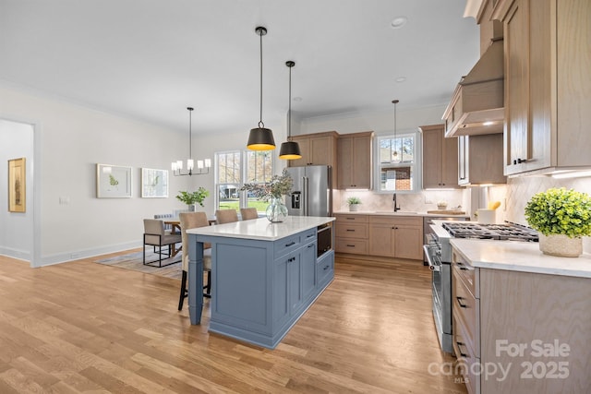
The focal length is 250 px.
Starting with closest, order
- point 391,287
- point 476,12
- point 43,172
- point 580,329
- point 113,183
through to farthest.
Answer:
point 580,329 → point 476,12 → point 391,287 → point 43,172 → point 113,183

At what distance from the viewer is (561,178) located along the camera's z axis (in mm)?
1726

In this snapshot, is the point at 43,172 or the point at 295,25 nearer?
the point at 295,25

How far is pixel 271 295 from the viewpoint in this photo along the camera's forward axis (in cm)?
201

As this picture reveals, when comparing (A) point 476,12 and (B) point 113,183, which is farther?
(B) point 113,183

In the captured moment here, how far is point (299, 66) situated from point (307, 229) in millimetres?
2327

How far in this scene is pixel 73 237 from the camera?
4781 mm

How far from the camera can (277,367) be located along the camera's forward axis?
181 centimetres

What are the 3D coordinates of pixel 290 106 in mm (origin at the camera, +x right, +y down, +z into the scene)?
(-97, -1721, 4801)

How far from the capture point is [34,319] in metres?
2.48

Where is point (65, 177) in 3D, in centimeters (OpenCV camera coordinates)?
(-427, -36, 468)

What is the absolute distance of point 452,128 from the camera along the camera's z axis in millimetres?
2330

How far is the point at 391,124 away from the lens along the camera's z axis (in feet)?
16.9

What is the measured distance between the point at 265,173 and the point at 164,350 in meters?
4.75

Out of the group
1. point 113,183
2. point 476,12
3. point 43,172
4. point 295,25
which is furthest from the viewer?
point 113,183

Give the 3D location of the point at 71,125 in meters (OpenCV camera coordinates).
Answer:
(-4.22, -1.36, 4.75)

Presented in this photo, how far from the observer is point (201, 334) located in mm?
2232

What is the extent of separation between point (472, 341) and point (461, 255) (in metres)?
0.46

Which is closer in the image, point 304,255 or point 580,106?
point 580,106

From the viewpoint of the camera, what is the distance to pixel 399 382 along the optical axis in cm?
167

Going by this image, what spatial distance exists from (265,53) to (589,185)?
3.20 meters

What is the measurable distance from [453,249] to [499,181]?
125 cm

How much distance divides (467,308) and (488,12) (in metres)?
2.26
